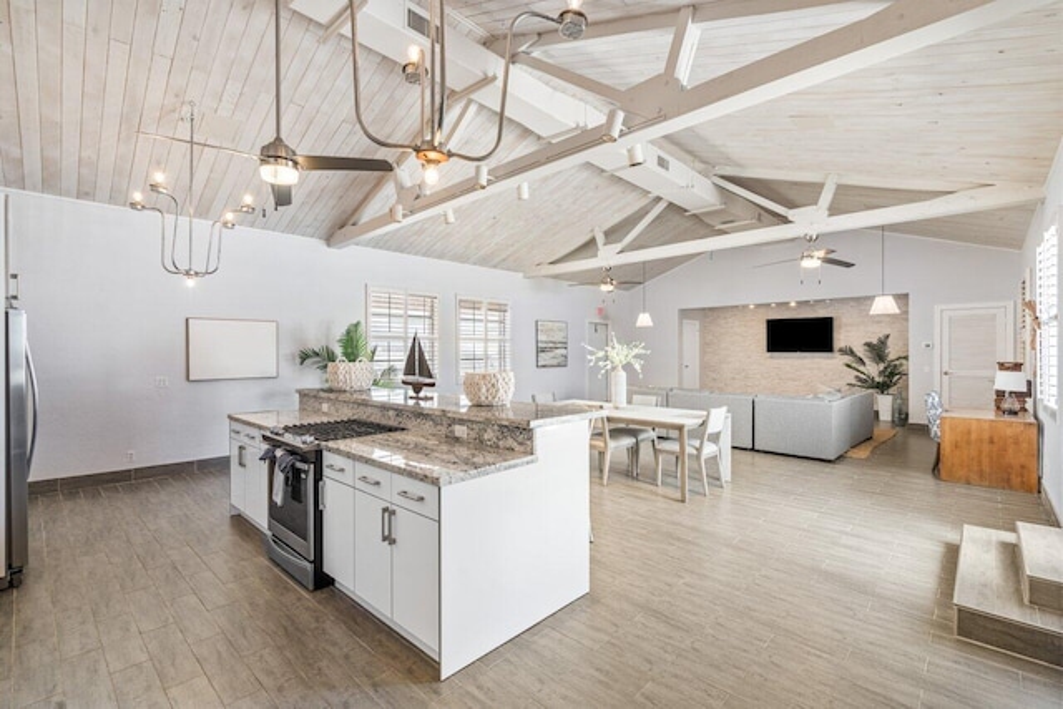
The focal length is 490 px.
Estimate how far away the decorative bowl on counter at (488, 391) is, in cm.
309.2
